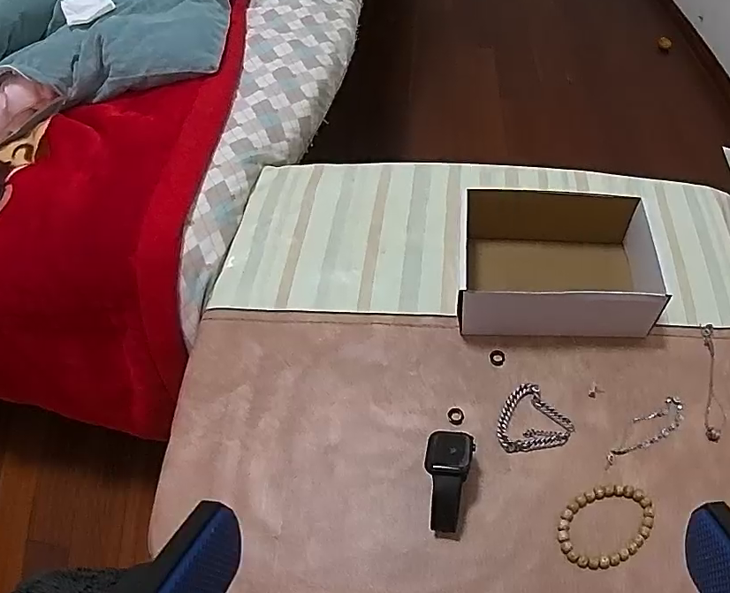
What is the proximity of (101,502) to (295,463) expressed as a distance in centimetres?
68.2

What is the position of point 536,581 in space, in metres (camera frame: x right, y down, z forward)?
(0.124, 0.216, 0.354)

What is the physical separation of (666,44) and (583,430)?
1.728 m

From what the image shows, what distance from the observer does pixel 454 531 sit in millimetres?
374

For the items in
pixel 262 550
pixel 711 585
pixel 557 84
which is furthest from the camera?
pixel 557 84

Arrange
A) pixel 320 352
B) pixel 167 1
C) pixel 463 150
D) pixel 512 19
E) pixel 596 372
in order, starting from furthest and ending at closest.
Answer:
pixel 512 19, pixel 463 150, pixel 167 1, pixel 320 352, pixel 596 372

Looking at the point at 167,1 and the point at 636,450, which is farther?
the point at 167,1

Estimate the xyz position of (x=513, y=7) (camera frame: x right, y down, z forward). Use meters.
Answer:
(0.506, -1.095, 1.767)

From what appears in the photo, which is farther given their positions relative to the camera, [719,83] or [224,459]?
[719,83]

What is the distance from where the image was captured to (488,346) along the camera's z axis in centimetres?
47.9

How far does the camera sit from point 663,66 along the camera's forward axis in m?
1.490

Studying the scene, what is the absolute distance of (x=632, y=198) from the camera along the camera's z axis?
47.3cm

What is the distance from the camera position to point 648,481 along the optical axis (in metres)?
0.383

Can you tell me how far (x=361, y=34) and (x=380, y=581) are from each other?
1.755m

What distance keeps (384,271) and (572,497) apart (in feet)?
0.922

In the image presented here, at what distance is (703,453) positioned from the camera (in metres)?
0.387

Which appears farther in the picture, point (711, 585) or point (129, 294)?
point (129, 294)

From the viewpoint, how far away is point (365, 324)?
50.9 cm

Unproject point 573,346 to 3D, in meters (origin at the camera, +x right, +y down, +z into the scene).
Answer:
(0.189, 0.045, 0.467)

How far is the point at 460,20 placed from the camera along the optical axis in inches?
67.85

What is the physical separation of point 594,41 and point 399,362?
1.624 metres

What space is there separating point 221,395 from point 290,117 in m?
0.408

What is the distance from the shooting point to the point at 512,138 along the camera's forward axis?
130.9cm
